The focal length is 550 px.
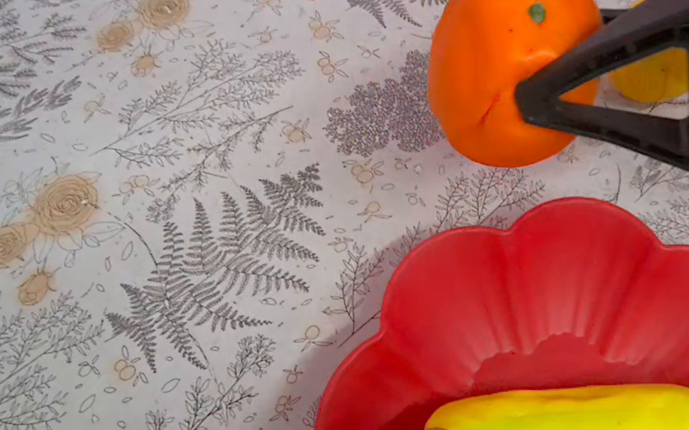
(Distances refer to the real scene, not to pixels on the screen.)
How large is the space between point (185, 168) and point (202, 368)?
5.33 inches

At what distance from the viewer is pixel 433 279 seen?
29.6 centimetres

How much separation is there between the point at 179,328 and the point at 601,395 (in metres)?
0.246

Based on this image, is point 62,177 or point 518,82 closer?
point 518,82

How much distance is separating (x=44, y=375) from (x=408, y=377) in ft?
0.702

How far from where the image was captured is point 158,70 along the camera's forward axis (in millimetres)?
460

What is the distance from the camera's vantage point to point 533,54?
19.5 cm

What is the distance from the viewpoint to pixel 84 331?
36.6cm

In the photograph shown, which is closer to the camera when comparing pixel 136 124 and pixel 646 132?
pixel 646 132

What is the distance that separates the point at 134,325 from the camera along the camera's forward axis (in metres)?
0.362

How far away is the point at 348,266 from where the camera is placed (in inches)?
13.96

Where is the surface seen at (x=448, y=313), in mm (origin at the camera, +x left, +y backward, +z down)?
(-57, -296, 51)

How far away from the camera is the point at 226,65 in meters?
0.452

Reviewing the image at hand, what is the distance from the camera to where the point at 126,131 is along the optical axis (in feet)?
1.428

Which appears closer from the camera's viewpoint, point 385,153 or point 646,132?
point 646,132

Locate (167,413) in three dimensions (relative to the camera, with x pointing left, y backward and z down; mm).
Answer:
(95, -333, 105)

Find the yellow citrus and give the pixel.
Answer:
(653,76)

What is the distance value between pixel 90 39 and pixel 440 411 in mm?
385
